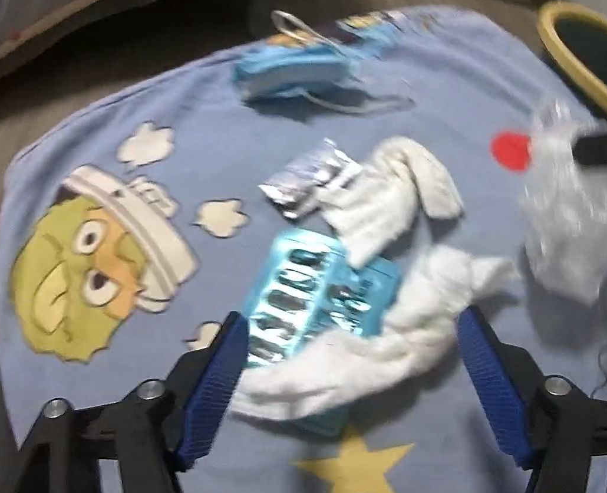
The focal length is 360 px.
Need depth of the point at x=375, y=105 from the camera.
~251 millimeters
Need depth of the point at x=312, y=309 from the camera.
~179 millimeters
Need depth of the soft tissue wad at x=372, y=359 from the camera.
~152 millimeters
Need depth of the point at x=441, y=343 from the camera.
~153 millimeters
Need depth of the point at x=604, y=470 from the camera.
~122 millimeters
Need depth of the point at x=420, y=289 from the camera.
~155 millimeters
What is the distance between the camera and the point at x=286, y=281?
~189 millimeters
Could you estimate how far the point at x=65, y=333 is from the camera?
~185 millimeters
